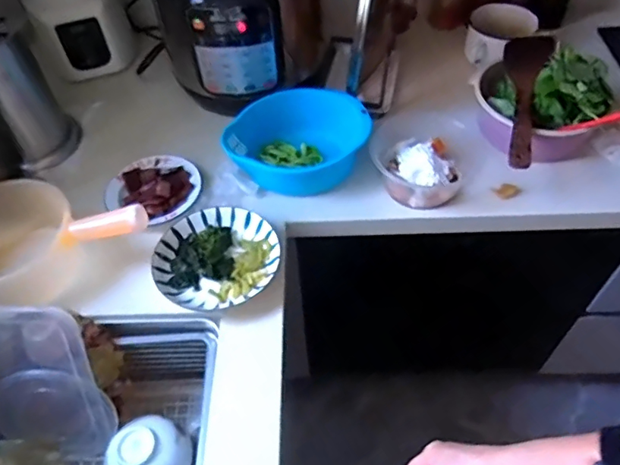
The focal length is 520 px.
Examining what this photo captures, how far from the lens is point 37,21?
1.011m

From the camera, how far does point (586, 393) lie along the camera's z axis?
144.1cm

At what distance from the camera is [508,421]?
1.445m

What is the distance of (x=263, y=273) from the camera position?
731mm

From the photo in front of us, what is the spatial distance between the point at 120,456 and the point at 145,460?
0.038m

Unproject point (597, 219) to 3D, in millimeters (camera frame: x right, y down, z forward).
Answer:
(465, -21, 842)

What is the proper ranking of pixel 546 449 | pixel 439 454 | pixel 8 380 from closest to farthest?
pixel 546 449
pixel 439 454
pixel 8 380

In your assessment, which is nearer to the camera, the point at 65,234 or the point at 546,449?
the point at 546,449

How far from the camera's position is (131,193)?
0.851 metres

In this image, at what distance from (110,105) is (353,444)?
1080mm

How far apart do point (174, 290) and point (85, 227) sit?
5.78 inches

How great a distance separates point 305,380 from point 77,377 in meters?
0.844

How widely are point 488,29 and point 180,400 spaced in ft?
2.932

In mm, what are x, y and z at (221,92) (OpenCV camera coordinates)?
(-156, -246, 903)

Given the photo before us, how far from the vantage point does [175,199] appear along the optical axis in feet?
2.736

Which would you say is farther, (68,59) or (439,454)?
(68,59)

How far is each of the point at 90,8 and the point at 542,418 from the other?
1.496 m

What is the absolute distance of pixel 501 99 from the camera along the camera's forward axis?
0.868 m

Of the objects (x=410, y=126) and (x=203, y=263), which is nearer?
(x=203, y=263)

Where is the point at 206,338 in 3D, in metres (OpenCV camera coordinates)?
(-0.150, 0.154, 0.745)

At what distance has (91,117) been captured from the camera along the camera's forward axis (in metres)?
1.016

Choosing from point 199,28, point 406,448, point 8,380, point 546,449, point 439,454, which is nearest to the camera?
point 546,449

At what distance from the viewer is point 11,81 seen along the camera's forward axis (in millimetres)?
830
